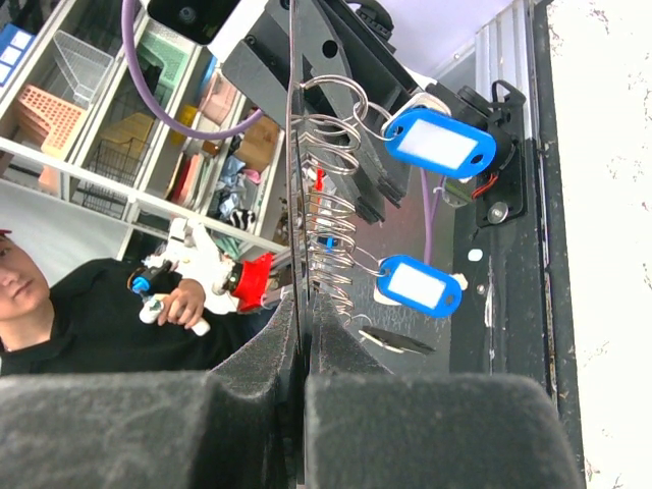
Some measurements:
depth separation the spot at (x=427, y=161) to the spot at (x=57, y=200) (cm)	190.4
farther object (the spot at (x=66, y=69) | the spot at (x=388, y=83))	spot at (x=66, y=69)
the spot at (x=597, y=202) observed depth (cm)	41.0
the spot at (x=616, y=409) depth value (cm)	33.5
the spot at (x=494, y=130) depth (cm)	49.9
